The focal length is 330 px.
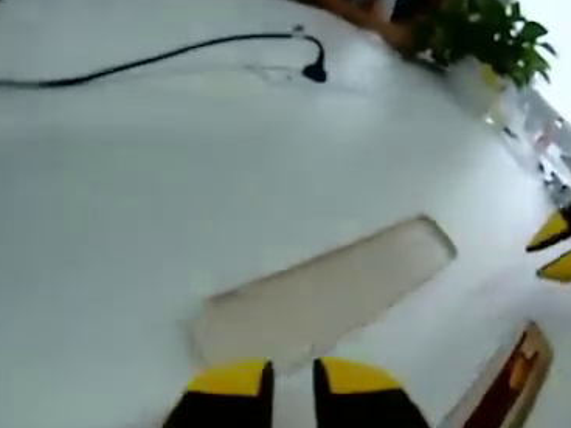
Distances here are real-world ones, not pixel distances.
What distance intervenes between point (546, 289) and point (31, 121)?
42.0cm

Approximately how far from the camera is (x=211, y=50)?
0.289 m

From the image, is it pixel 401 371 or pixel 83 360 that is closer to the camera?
pixel 83 360

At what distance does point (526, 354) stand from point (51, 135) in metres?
0.323

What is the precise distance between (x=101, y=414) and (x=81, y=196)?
0.095m

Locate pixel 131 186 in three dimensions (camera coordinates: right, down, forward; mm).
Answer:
(-74, -13, 143)

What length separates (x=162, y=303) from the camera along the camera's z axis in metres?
0.112

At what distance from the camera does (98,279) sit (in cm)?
10.7

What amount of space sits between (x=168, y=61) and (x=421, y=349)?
27.9cm

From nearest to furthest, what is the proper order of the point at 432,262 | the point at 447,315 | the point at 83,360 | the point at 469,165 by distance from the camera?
1. the point at 83,360
2. the point at 447,315
3. the point at 432,262
4. the point at 469,165

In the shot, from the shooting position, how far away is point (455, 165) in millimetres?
312

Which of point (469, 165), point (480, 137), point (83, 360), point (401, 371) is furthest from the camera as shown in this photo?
point (480, 137)

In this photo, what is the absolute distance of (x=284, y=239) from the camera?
0.512 ft

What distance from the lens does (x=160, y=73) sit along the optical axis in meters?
0.225

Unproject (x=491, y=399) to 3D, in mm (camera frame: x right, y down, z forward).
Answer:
(109, 99, 127)

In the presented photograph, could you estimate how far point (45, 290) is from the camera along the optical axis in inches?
3.72

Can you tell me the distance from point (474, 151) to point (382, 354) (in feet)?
1.183

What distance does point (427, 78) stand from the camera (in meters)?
0.602

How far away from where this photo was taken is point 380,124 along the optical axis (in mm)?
301

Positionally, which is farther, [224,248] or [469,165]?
[469,165]

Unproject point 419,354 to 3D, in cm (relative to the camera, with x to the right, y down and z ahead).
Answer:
(6.3, 6.7, 13.5)

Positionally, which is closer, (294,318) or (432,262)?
(294,318)

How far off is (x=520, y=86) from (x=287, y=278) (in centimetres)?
94.2
